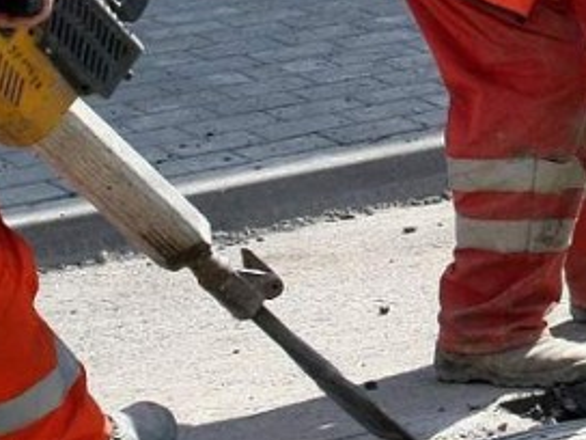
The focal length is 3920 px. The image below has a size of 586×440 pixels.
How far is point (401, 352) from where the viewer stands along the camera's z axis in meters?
8.40

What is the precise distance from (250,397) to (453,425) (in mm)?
657

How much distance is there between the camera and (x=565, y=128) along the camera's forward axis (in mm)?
7724

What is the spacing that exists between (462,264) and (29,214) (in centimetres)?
198

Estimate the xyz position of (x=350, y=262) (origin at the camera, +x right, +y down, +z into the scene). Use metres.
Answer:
(0.14, 0.10, 9.52)

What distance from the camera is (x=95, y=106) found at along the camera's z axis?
1106 cm

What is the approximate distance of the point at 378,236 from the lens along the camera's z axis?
9870mm

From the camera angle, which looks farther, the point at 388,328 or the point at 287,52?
the point at 287,52

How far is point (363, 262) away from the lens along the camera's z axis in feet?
31.2

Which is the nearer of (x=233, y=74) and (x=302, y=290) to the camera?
(x=302, y=290)

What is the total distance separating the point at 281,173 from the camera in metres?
10.1

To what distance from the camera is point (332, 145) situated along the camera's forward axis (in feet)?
34.3

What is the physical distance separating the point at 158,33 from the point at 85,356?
141 inches

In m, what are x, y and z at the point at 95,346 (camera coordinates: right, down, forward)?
(-0.44, 0.28, 8.68)

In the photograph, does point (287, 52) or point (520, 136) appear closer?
point (520, 136)

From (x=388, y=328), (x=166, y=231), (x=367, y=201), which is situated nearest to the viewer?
(x=166, y=231)

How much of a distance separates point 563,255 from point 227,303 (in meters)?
1.09

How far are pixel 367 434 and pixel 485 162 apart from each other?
0.67 meters

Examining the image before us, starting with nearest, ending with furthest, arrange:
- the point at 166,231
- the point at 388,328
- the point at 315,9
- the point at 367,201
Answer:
the point at 166,231, the point at 388,328, the point at 367,201, the point at 315,9

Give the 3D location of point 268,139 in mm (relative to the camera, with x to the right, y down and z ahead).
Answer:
(-67, -217, 10538)

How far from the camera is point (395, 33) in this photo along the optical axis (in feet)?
39.2

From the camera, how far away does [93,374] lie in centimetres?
839

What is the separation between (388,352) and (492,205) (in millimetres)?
672
